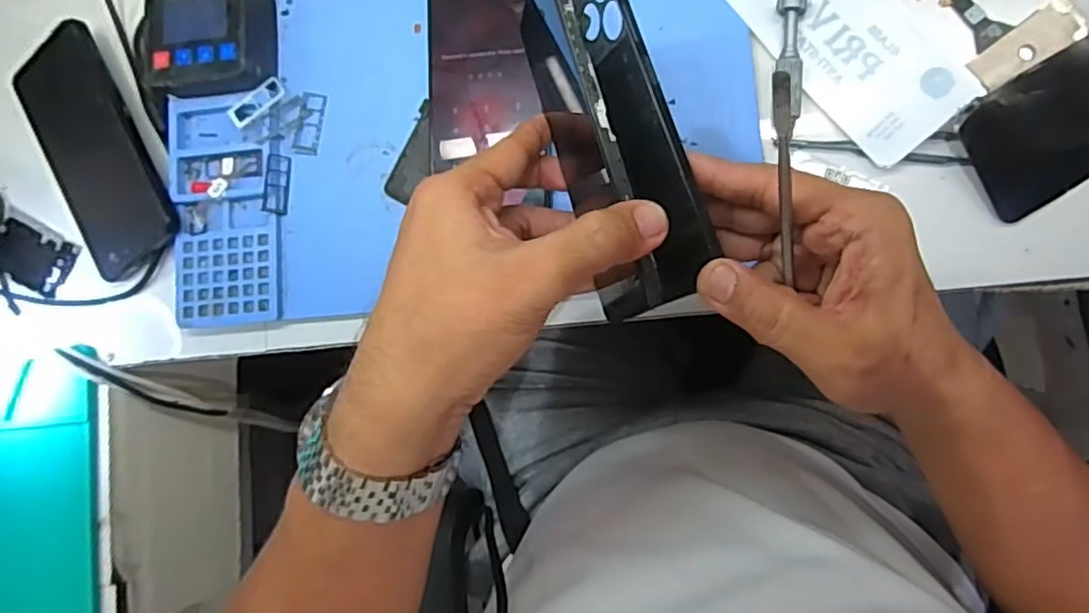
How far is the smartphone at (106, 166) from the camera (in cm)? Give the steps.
Edges: (44, 41), (149, 266)
Physical size across the line of sight: about 16.7 cm
Size in the image = sqrt((149 - 44)^2 + (266 - 41)^2) = 248 px
Focal length: about 640 px
Depth = focal length * physical size / size in the image = 640 * 16.7 / 248 = 43.1 cm
